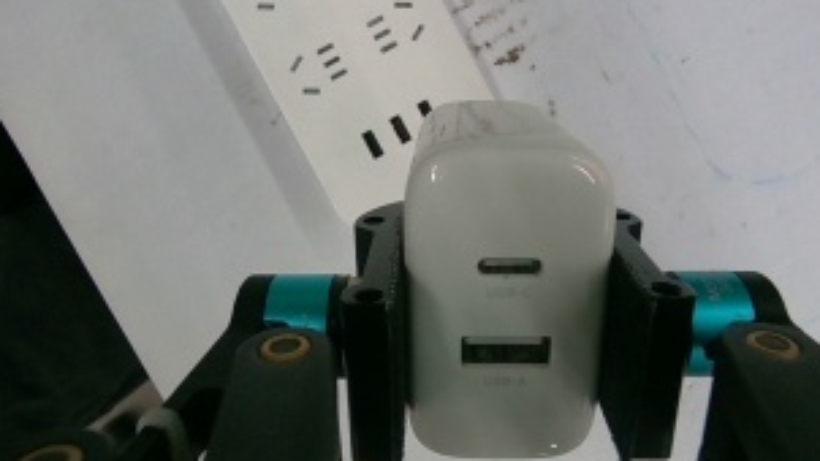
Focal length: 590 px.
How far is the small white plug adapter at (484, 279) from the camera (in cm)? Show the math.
Real span ~ 3.0 cm
Endpoints: (408, 279), (606, 279)
Span in pixels = 606 - 408 = 198 px
Depth = focal length * real span / span in pixels = 590 * 3.0 / 198 = 8.9 cm
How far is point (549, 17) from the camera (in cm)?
28.4
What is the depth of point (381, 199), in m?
0.262
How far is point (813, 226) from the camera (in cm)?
29.1
